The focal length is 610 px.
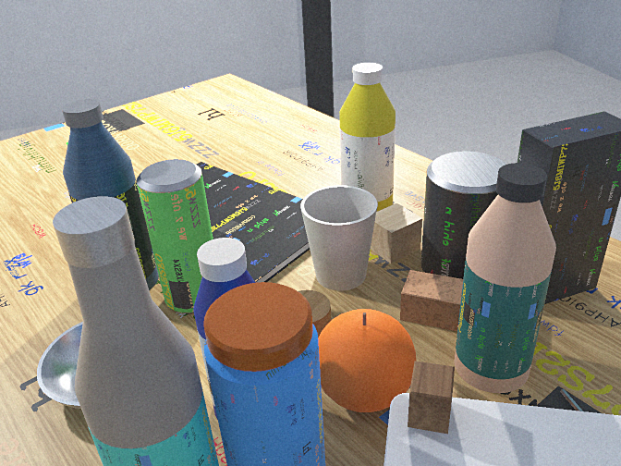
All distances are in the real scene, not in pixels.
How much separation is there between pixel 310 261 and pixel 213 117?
41.0 cm

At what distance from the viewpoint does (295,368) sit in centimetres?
30.9

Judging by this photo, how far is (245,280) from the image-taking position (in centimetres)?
38.8

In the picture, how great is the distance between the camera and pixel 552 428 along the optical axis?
356 mm

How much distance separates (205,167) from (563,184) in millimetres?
450

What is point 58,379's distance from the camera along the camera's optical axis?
1.569ft

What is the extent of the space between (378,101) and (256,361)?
0.389m

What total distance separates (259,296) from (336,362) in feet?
0.371

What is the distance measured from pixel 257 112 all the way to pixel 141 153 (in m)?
0.199

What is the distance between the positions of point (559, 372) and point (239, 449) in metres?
0.271

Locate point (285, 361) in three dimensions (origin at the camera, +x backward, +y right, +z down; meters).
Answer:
(-0.303, -0.013, 0.064)

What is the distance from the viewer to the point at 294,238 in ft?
2.062

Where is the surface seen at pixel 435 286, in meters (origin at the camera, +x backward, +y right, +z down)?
(-0.519, 0.107, 0.046)

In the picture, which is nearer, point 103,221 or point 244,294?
point 103,221

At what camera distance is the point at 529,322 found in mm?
422

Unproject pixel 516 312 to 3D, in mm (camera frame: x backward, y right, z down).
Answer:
(-413, 141, 54)

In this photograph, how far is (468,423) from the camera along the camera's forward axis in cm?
36.2

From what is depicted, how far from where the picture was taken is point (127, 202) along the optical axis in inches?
20.91

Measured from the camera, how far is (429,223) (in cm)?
54.4
